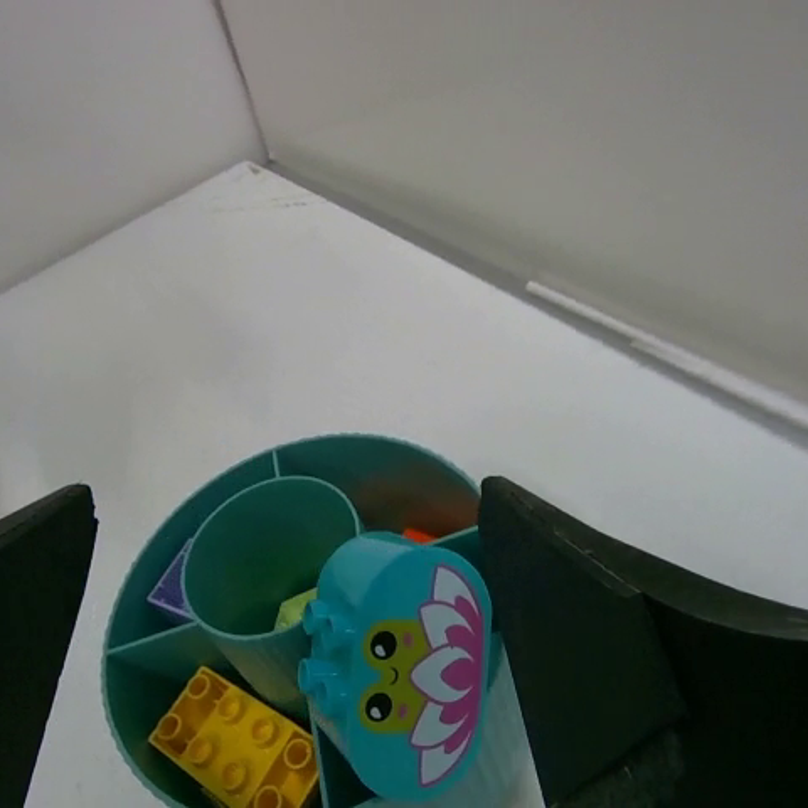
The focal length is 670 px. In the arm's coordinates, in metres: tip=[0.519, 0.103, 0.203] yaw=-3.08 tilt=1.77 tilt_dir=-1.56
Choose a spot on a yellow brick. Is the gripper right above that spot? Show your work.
Yellow brick: pixel (234, 736)
Going straight down, the gripper lands at: (334, 602)
Gap right in the image ≈ -0.052 m
Gap up in the image ≈ 0.001 m
Image right, in the arm's axes = (cos(yaw), sin(yaw)) = (cos(-3.08), sin(-3.08)) = (-0.998, -0.062)
Image up, in the arm's axes = (-sin(yaw), cos(yaw)) = (0.062, -0.998)
Move = gap right × image right + gap up × image up = -0.052 × (-0.998, -0.062) + 0.001 × (0.062, -0.998) = (0.052, 0.002) m
Target = tip + move = (0.519, 0.103) + (0.052, 0.002) = (0.571, 0.105) m
Distance to move = √(0.052² + 0.002²) = 0.052 m
Lined up (within 0.02 m)? 0.052 ≥ 0.02, so no
